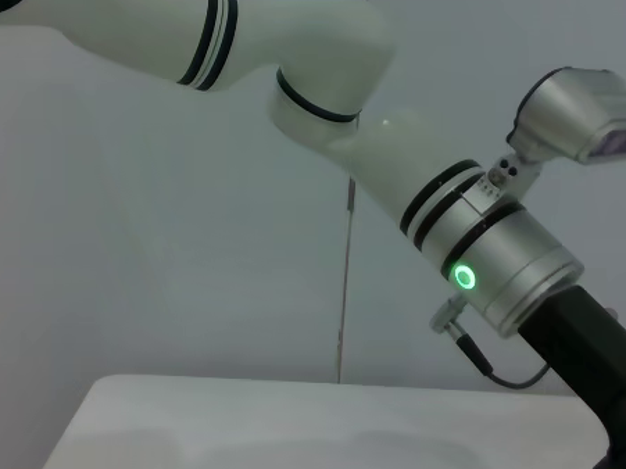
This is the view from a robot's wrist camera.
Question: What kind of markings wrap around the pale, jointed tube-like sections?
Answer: Dark bands

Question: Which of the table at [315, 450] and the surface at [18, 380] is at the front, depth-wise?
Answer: table at [315, 450]

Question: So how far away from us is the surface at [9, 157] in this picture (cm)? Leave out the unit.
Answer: 73.0

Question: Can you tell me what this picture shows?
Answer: A pale robot arm with a glowing green ring light and a device mounted on its side extends in front of a plain light wall, above a white surface.

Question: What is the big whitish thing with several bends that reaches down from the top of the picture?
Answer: It is a robot arm.

